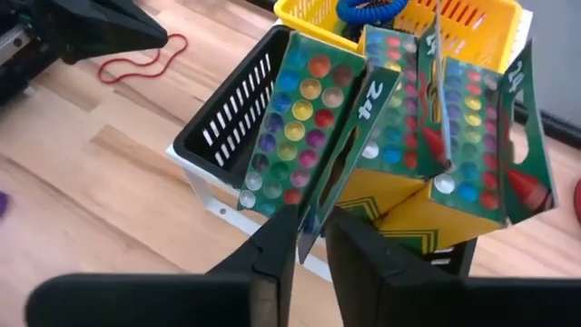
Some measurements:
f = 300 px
- camera depth of the spot at pixel (x=464, y=255): 139 millimetres
- the spot at pixel (x=93, y=149) z-depth: 356 millimetres
- Euclidean distance the spot at pixel (x=464, y=255) to the spot at pixel (x=250, y=266): 121 millimetres
- the spot at pixel (x=326, y=104) camera depth: 104 millimetres
- farther one between the spot at pixel (x=250, y=266) and the spot at pixel (x=42, y=21): the spot at pixel (x=42, y=21)
- farther of the spot at pixel (x=131, y=270) and the spot at pixel (x=57, y=17): the spot at pixel (x=131, y=270)
- direct distance the spot at pixel (x=93, y=149)–the spot at pixel (x=42, y=21): 188 millimetres
